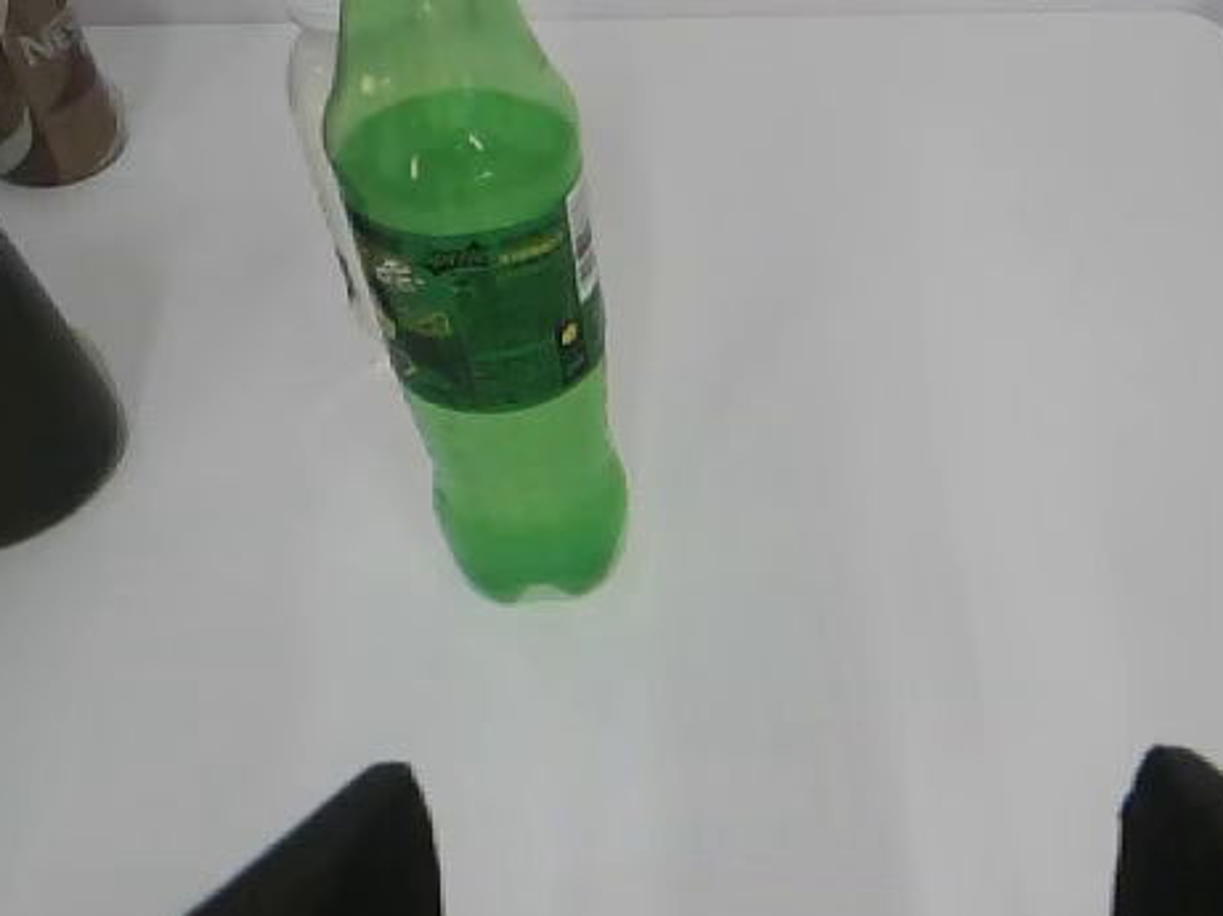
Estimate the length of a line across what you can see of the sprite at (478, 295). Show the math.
Real size ≈ 5.6 cm
Opposite edges: (365, 311), (597, 280)
Apparent size = √((597 - 365)² + (311 - 280)²) = 234 px
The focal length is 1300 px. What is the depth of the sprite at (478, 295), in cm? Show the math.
Distance from the camera = focal length × real size / apparent size = 1300 × 5.6 / 234 = 31.1 cm
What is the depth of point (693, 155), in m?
0.576
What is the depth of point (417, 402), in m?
0.336
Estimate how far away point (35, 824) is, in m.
0.369
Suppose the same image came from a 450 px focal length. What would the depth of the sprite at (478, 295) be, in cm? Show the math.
Distance from the camera = focal length × real size / apparent size = 450 × 5.6 / 234 = 10.8 cm
